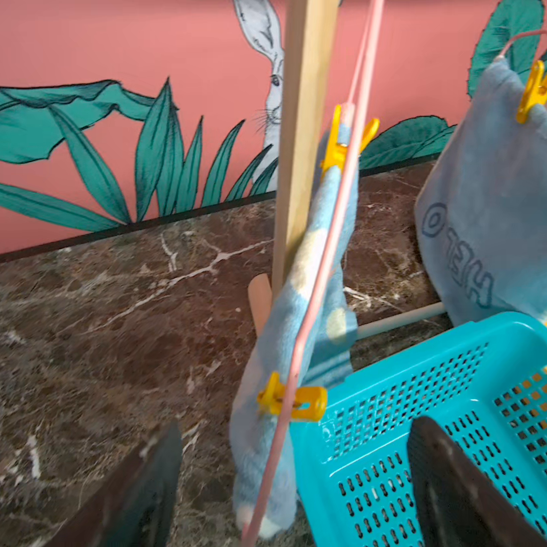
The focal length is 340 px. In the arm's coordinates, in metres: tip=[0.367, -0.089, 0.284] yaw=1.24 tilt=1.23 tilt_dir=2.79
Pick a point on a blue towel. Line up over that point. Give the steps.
Blue towel: at (533, 212)
Where the gripper would land: (275, 532)
Error right in the picture: about 0.224 m
Error up in the picture: about 0.195 m
Picture right, in the arm's axes = (cos(yaw), sin(yaw)) = (cos(1.24), sin(1.24)) = (0.325, 0.946)
Picture up, in the arm's axes = (-sin(yaw), cos(yaw)) = (-0.946, 0.325)
Move = error right * picture right + error up * picture up = 0.224 * (0.325, 0.946) + 0.195 * (-0.946, 0.325) = (-0.112, 0.275) m
Target = tip + move = (0.367, -0.089) + (-0.112, 0.275) = (0.255, 0.186) m
Distance to move = sqrt((-0.112)^2 + 0.275^2) = 0.297 m
Lined up already (within 0.02 m)? 0.297 >= 0.02, so no
